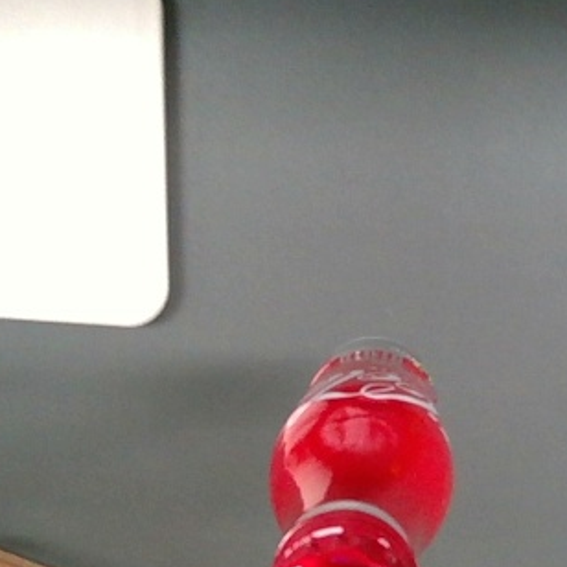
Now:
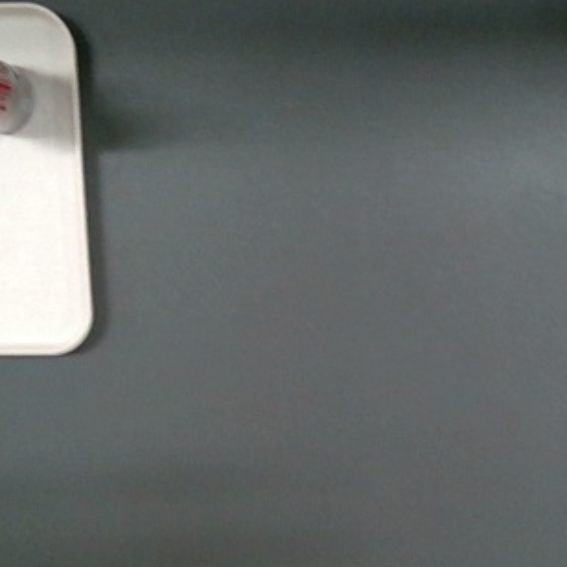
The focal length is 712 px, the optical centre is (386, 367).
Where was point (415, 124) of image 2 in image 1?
[517, 104]
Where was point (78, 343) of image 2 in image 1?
[155, 315]
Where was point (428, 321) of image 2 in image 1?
[512, 314]
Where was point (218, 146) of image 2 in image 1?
[305, 117]
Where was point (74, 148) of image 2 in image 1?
[156, 111]
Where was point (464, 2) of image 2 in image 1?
out of view
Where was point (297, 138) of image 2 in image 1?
[389, 114]
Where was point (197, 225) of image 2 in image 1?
[280, 200]
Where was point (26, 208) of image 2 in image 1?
[105, 173]
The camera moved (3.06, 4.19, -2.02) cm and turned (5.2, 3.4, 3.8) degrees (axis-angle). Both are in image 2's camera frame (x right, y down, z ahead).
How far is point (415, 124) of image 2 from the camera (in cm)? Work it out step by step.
Match in image 1: (517, 104)
Lens distortion: small
Without the rotation = (517, 104) rotated by (-5.2, -3.4, -3.8) degrees = (456, 171)
Disparity in y = 171 - 124 = 47 px
Pixels from centre = 171 - 367 = -196 px
Depth = (focal length * move down - pixels from centre * move ahead) / disparity = (712 * 4.19 - (-196) * (-2.02)) / 47 = (2983.28 - 395.92) / 47 = 2587.36 / 47 = 55.1 cm
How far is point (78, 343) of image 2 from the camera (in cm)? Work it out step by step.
Match in image 1: (155, 315)
Lens distortion: small
Without the rotation = (155, 315) rotated by (-5.2, -3.4, -3.8) degrees = (107, 396)
Disparity in y = 396 - 343 = 53 px
Pixels from centre = 396 - 367 = 29 px
Depth = (focal length * move down - pixels from centre * move ahead) / disparity = (712 * 4.19 - 29 * (-2.02)) / 53 = (2983.28 - (-58.58)) / 53 = 3041.86 / 53 = 57.4 cm
